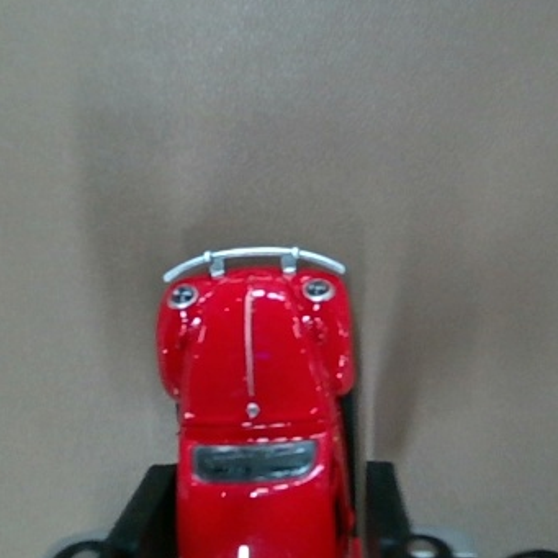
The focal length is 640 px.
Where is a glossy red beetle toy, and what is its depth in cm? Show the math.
Position in the image: (252, 339)
Endpoints: (179, 450), (347, 442)
Span in the image = √((347 - 179)² + (450 - 442)²) = 168 px
Physical span ≈ 3.6 cm
Depth = focal length · physical span / span in the image = 640 · 3.6 / 168 = 13.7 cm
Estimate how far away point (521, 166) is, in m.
0.16
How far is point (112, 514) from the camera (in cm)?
16.9
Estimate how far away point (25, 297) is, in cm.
16.1
